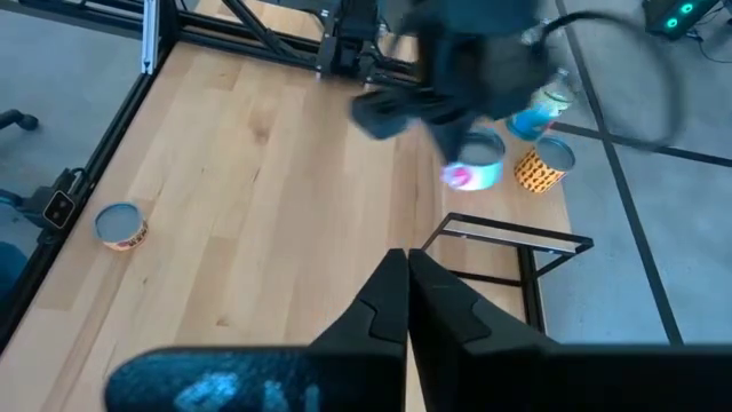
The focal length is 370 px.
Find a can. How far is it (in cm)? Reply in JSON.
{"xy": [547, 161], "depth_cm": 51.5}
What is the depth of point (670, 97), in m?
2.571
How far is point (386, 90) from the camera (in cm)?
30.0
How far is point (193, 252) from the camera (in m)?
0.556
